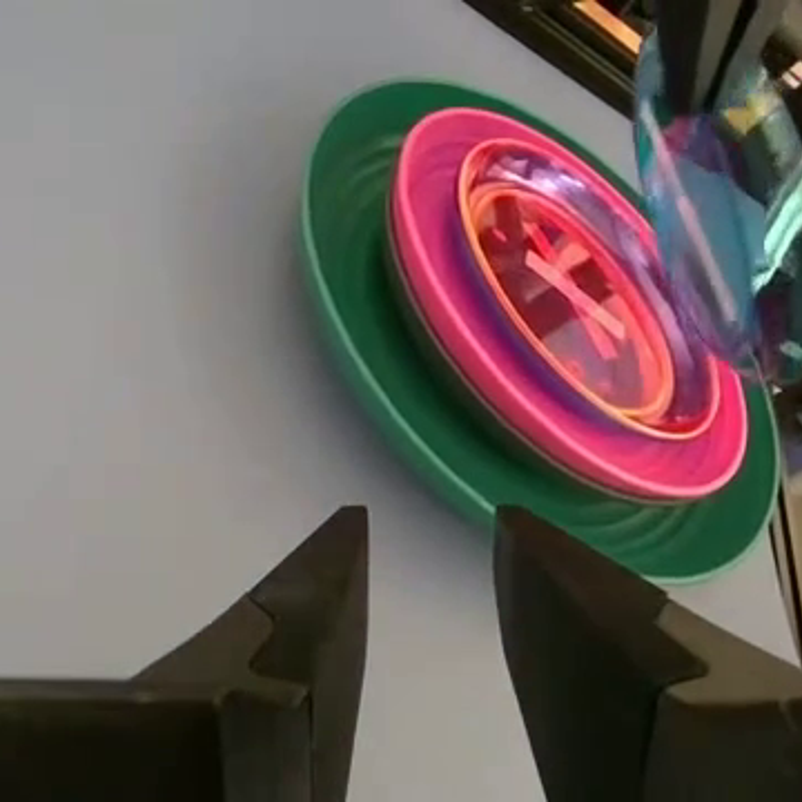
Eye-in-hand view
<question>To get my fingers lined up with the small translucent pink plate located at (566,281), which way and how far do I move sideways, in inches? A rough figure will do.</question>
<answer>right 3</answer>
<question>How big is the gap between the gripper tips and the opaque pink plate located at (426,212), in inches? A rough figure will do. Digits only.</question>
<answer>7</answer>
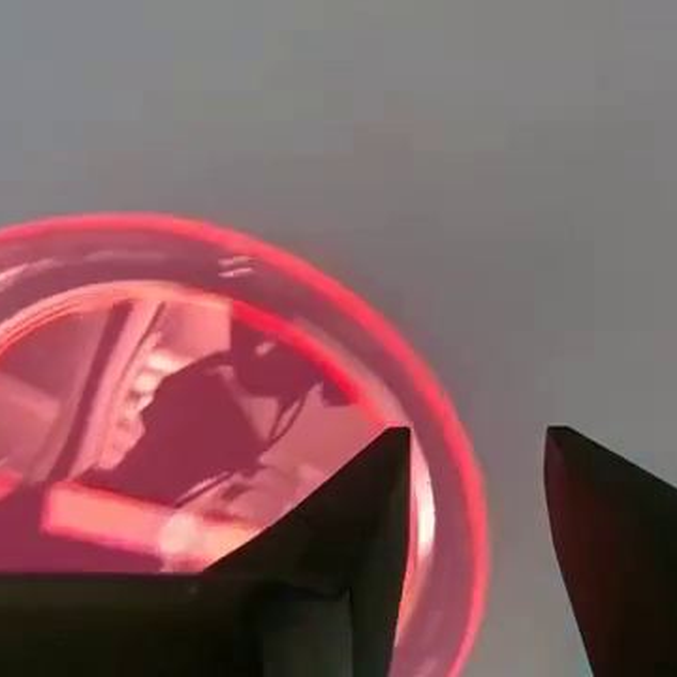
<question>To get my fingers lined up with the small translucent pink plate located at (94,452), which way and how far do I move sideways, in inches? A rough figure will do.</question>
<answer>left 3</answer>
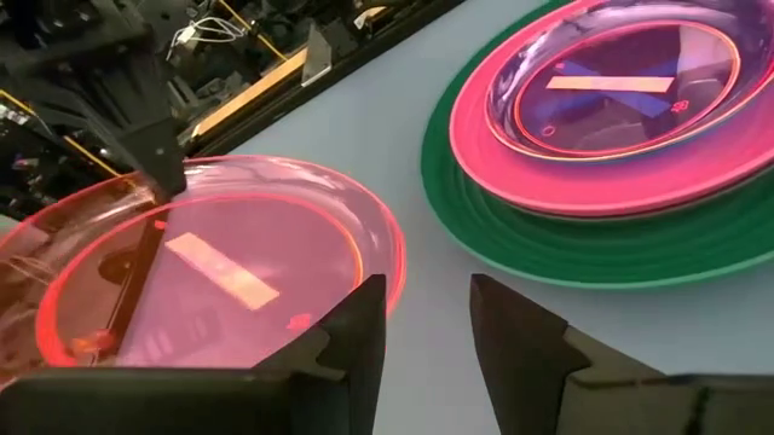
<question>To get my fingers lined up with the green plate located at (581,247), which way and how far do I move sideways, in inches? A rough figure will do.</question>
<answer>right 4</answer>
